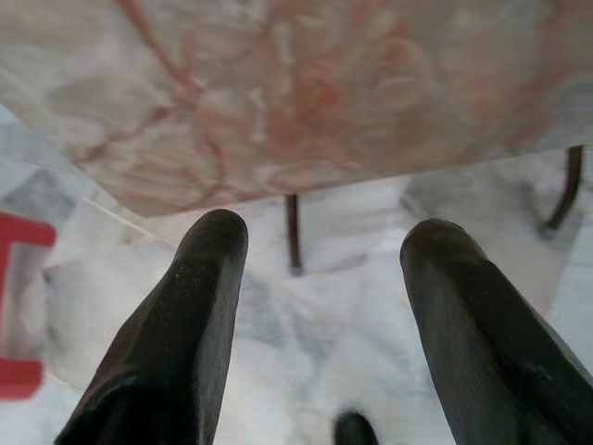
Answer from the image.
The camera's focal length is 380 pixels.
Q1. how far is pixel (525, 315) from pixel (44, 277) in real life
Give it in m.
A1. 0.921

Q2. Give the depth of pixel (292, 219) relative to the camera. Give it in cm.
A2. 59.5

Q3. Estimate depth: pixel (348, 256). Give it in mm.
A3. 702

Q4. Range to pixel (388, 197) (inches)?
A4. 29.3

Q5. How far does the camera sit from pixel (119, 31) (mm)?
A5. 253

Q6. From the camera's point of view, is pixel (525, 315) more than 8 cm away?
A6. No.

